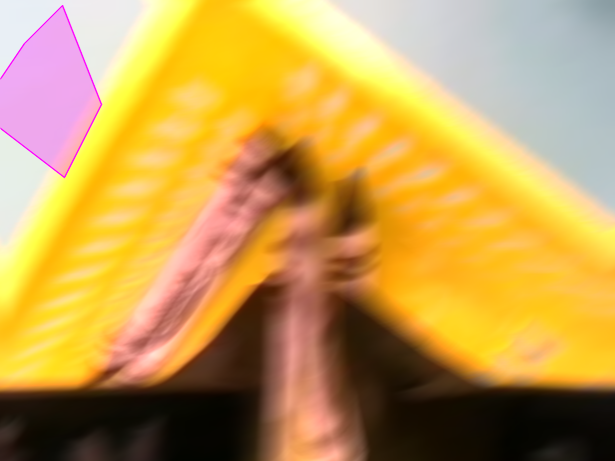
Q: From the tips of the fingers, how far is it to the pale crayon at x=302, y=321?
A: 12 mm
